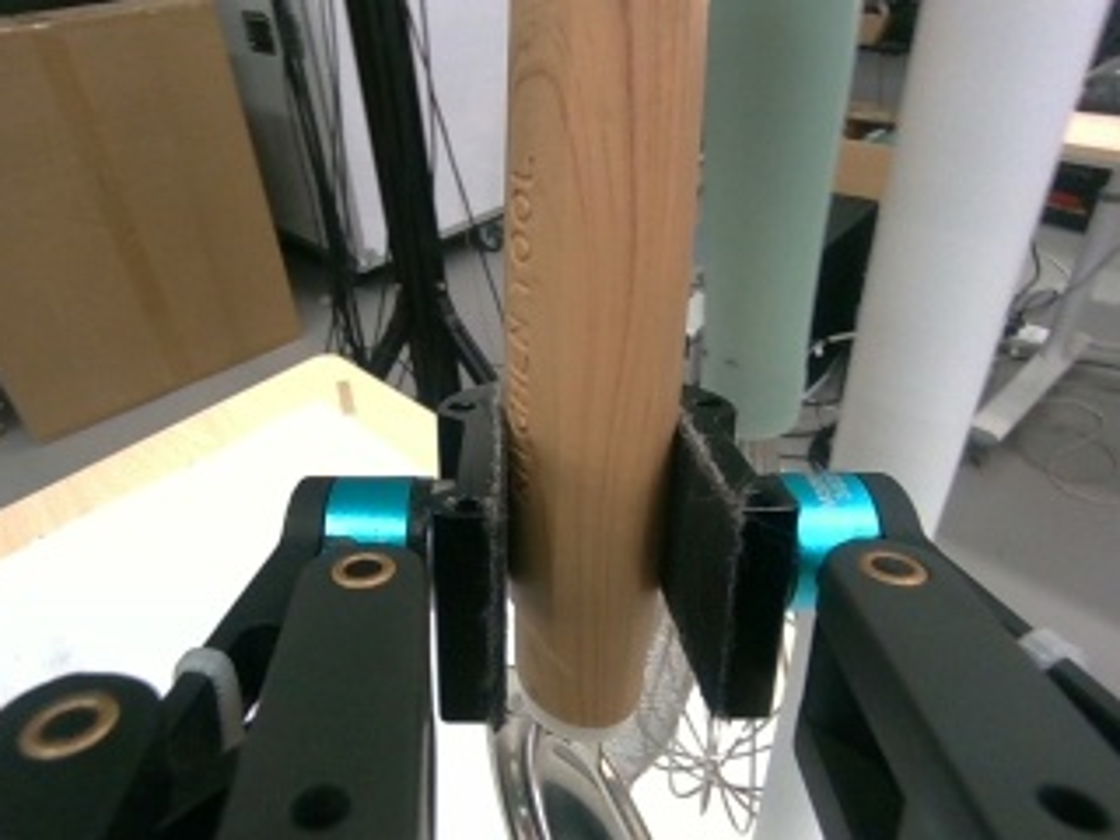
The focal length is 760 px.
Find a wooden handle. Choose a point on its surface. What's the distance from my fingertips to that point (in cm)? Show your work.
Where the fingertips would meet: pixel (561, 476), depth ≈ 11.2 cm
Wooden handle: pixel (607, 57), depth ≈ 7.7 cm
Forward = object depth - fingertip depth = 7.7 - 11.2 = -3.5 cm
Right of the fingertips ≈ 0.2 cm
Down from the fingertips ≈ -4.5 cm
Distance = sqrt(forward^2 + right^2 + down^2) = sqrt((-3.5)^2 + 0.2^2 + (-4.5)^2) = 5.7 cm
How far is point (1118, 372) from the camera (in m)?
1.696
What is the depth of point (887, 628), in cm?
6.1
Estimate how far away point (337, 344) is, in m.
1.558
